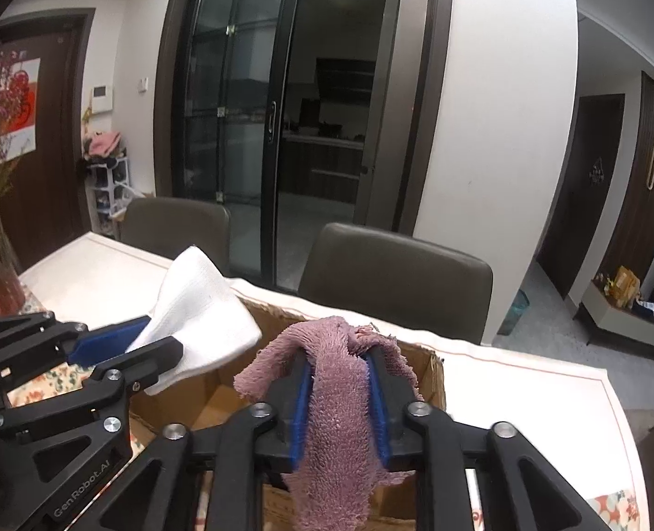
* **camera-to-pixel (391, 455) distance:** 6.0cm
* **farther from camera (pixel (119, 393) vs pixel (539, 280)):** Pixel (539, 280)
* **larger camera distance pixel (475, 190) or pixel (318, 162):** Pixel (318, 162)
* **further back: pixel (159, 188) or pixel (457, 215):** Pixel (159, 188)
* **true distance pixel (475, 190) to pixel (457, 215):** 14.0cm
